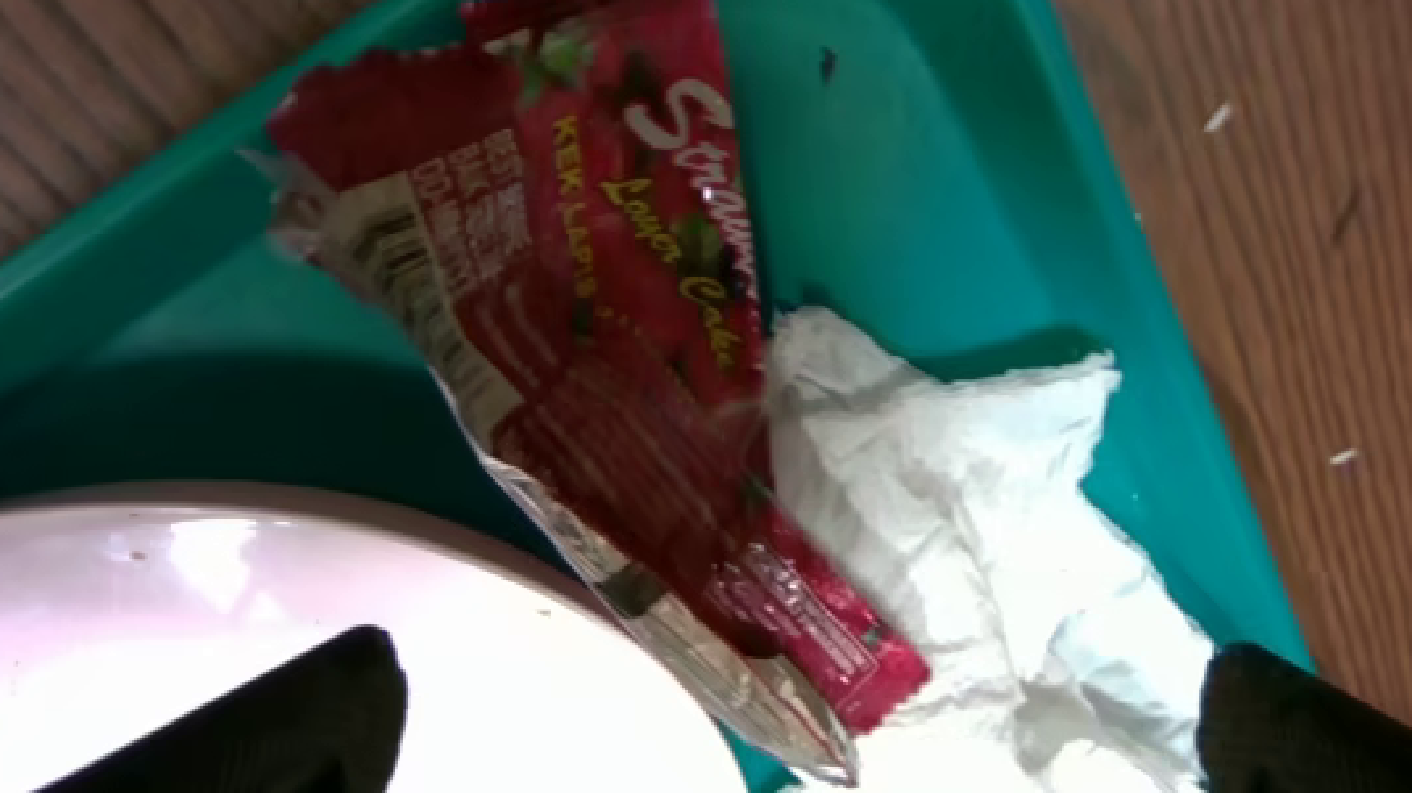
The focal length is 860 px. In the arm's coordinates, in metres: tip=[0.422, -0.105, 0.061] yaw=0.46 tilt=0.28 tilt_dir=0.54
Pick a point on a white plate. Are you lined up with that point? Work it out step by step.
White plate: at (146, 591)
Spot straight below the gripper: (730, 490)
Offset right in the image ≈ -0.088 m
Offset up in the image ≈ -0.015 m
Image right, in the arm's axes = (cos(yaw), sin(yaw)) = (cos(0.46), sin(0.46)) = (0.896, 0.444)
Image up, in the arm's axes = (-sin(yaw), cos(yaw)) = (-0.444, 0.896)
Move = offset right * image right + offset up * image up = -0.088 * (0.896, 0.444) + (-0.015) * (-0.444, 0.896) = (-0.072, -0.053) m
Target = tip + move = (0.422, -0.105) + (-0.072, -0.053) = (0.350, -0.158) m
Distance to move = sqrt((-0.072)^2 + (-0.053)^2) = 0.089 m
Lined up (within 0.02 m)? 0.089 >= 0.02, so no
